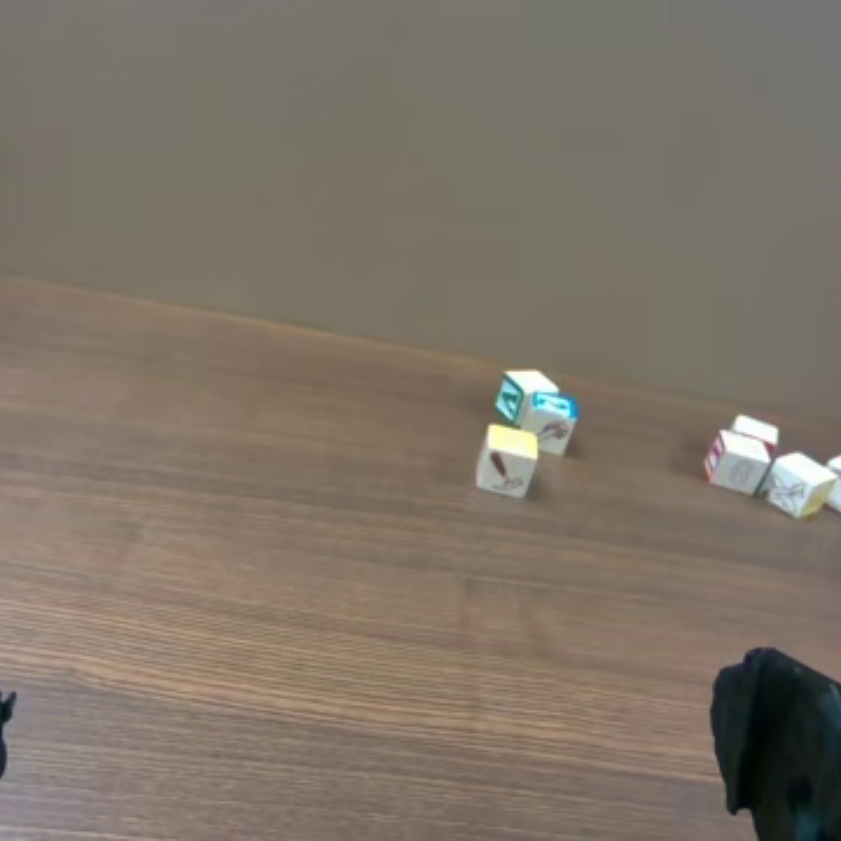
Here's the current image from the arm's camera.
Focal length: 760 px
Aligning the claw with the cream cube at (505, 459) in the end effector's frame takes 3 in right and 6 in down.
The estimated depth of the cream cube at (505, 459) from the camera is 18 in.
